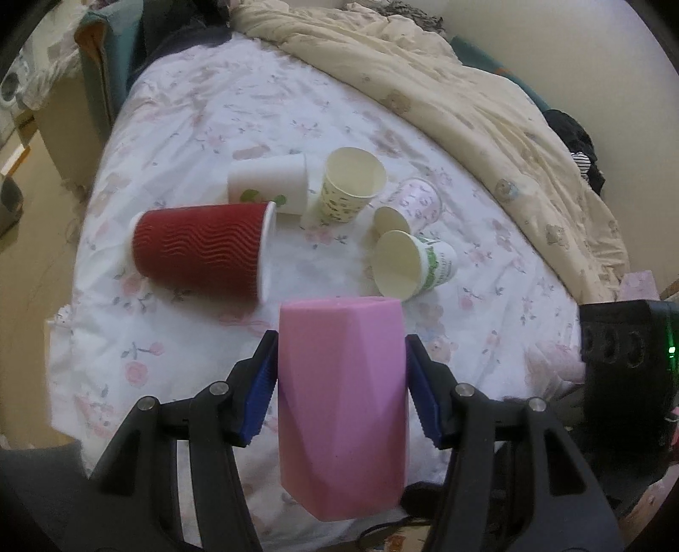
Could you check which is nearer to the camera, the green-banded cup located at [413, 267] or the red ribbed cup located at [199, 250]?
the red ribbed cup

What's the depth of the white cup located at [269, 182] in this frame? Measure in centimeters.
23.5 cm

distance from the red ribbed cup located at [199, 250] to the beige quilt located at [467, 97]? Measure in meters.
0.808 m

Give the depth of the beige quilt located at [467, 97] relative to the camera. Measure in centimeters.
58.2 cm

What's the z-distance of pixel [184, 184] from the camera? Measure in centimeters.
25.1 cm

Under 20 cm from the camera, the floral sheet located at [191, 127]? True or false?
false

